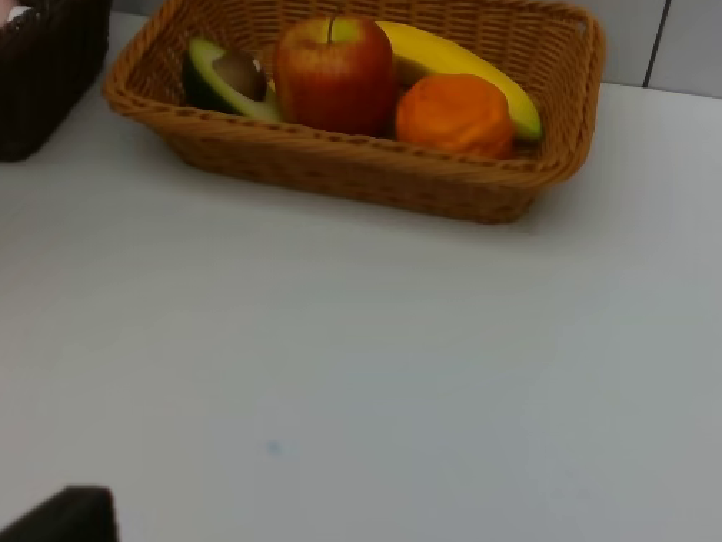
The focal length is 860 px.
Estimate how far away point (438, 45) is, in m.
0.595
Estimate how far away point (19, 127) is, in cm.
54.5
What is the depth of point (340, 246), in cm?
54.0
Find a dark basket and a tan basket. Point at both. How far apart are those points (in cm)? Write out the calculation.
Dark basket: pixel (37, 59), depth ≈ 53.1 cm
Tan basket: pixel (338, 173), depth ≈ 53.5 cm
Gap across the image ≈ 19.5 cm
Depth gap = 53.5 - 53.1 = 0.4 cm
Straight-line distance = √(gap across the image² + depth gap²) = √(19.5² + 0.4²) = 19.5 cm
